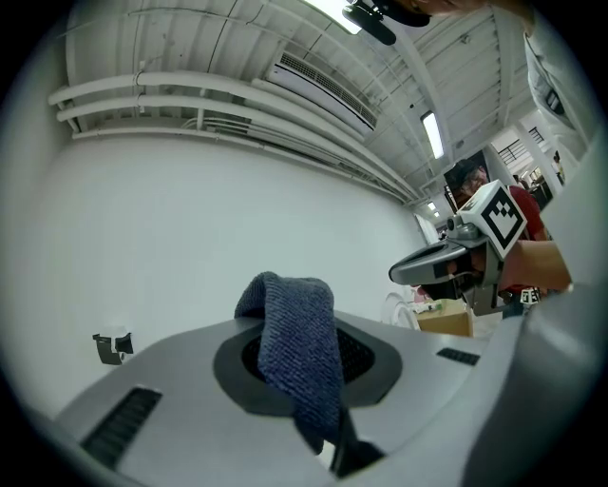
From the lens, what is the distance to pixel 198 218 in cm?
73.3

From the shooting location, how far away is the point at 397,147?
195.0cm

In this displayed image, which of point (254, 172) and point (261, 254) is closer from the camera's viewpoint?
point (261, 254)

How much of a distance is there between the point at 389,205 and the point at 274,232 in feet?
9.03

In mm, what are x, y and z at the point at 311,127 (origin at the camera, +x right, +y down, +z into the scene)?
(66, -1103, 1181)

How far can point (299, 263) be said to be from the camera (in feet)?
3.32

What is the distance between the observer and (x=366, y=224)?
1.78 m

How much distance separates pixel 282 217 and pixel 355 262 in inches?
32.84

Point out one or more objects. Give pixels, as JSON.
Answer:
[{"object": "cloth", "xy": [296, 341]}]

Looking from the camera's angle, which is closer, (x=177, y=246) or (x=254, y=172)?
(x=177, y=246)

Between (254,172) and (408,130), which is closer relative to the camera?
(254,172)

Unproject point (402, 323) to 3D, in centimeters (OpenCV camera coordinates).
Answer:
(72.2, 61.2, 84.6)

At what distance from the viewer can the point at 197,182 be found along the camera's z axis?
79.6cm

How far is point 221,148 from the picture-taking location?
1005 millimetres

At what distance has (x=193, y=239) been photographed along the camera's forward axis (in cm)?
68.0

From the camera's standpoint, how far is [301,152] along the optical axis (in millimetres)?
1508

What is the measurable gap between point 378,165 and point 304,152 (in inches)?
44.09

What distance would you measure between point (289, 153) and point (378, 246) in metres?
1.54
